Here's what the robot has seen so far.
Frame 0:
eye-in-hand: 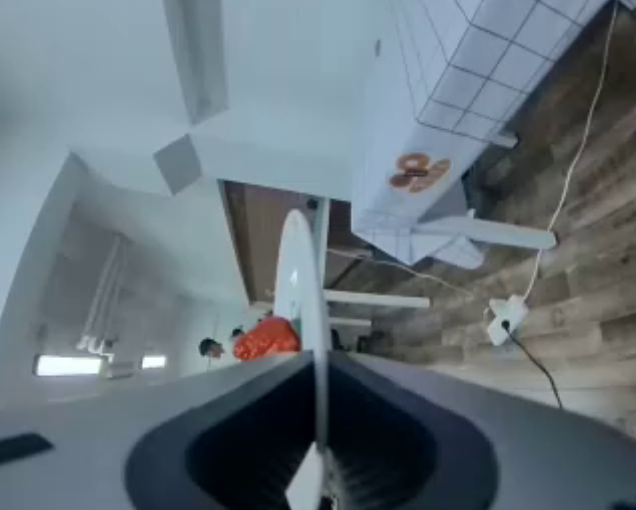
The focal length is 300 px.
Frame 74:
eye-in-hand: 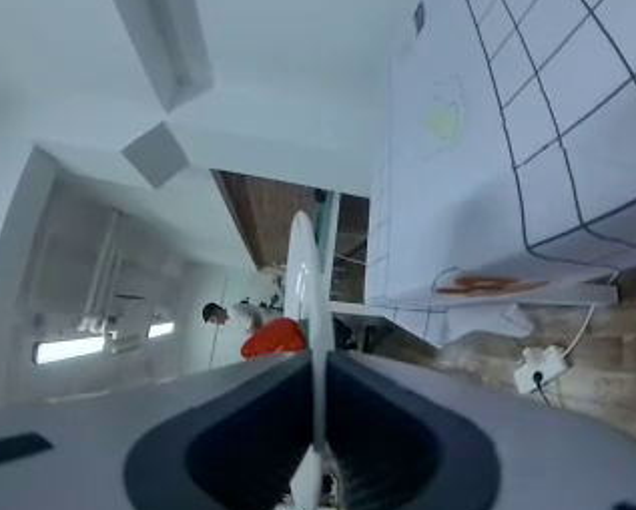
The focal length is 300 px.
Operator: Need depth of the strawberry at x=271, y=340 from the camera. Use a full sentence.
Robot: The photo places the strawberry at x=271, y=340 at a depth of 15.9 centimetres.
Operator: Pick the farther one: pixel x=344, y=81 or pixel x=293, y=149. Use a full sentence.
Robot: Of pixel x=344, y=81 and pixel x=293, y=149, the one with the larger depth is pixel x=293, y=149.
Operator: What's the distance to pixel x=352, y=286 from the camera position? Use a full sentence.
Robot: Seen from the camera, pixel x=352, y=286 lies at a depth of 359.2 centimetres.
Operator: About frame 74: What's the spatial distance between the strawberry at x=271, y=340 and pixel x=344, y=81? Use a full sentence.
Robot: Taking depth into account, the strawberry at x=271, y=340 and pixel x=344, y=81 are 100.3 centimetres apart.
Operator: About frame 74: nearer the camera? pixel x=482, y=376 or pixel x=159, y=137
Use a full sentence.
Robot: Between pixel x=159, y=137 and pixel x=482, y=376, the nearer to the camera turns out to be pixel x=159, y=137.
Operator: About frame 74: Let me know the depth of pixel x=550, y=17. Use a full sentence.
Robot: The estimated depth of pixel x=550, y=17 from the camera is 15.6 centimetres.
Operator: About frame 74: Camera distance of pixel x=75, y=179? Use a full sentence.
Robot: From where the picture was taken, pixel x=75, y=179 is about 214.3 centimetres away.
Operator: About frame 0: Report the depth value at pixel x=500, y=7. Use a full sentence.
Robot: Pixel x=500, y=7 sits 25.7 centimetres from the camera.
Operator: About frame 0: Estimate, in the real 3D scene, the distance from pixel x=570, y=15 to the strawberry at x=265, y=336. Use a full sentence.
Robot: The estimated distance from the strawberry at x=265, y=336 to pixel x=570, y=15 is 49.2 centimetres.
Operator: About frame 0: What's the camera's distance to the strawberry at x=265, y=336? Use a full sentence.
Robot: The strawberry at x=265, y=336 lies at roughly 15.3 centimetres from the camera.
